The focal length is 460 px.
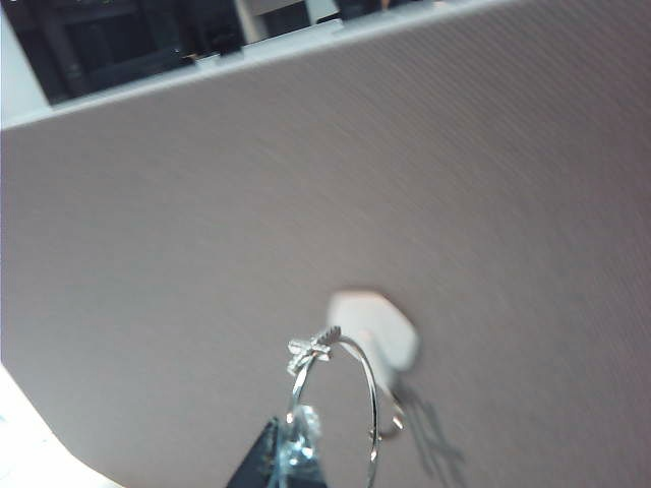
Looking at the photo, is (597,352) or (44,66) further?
(44,66)

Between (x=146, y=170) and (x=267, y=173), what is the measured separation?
0.06m

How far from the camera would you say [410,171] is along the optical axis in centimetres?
11.8

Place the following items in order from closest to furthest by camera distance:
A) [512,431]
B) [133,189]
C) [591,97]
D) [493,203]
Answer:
[591,97] → [493,203] → [512,431] → [133,189]

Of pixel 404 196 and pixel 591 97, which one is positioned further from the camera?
pixel 404 196

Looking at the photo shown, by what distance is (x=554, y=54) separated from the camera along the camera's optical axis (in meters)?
0.09

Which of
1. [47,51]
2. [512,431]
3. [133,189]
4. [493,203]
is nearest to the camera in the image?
[493,203]

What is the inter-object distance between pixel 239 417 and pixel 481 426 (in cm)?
13.0

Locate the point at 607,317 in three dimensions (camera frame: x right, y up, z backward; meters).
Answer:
(0.067, -0.018, -0.113)

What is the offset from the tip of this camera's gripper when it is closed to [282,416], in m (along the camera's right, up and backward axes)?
(-0.014, -0.043, -0.119)

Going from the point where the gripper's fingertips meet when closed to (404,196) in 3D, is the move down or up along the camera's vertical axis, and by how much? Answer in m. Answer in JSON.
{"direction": "up", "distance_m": 0.049}

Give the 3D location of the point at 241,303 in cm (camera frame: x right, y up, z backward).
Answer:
(-3.6, -2.4, -18.4)

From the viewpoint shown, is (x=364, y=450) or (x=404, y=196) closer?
(x=404, y=196)

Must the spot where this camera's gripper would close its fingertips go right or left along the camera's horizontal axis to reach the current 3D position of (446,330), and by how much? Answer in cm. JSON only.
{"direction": "right", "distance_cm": 4.3}

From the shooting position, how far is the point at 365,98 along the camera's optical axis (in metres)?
0.11

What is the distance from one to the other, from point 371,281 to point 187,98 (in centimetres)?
7.9

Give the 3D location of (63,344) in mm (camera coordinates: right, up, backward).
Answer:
(-177, -67, -308)

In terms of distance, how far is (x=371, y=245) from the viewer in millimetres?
136

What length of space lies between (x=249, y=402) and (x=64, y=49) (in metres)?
2.56

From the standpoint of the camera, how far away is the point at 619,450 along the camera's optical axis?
131mm

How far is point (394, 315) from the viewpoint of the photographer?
144 mm

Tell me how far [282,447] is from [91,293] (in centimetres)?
19.9

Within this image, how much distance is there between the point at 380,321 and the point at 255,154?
65 mm

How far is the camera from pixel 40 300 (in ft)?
0.95

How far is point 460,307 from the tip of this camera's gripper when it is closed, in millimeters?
62

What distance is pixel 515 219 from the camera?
11.1 cm

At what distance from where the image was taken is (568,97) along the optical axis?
0.09 meters
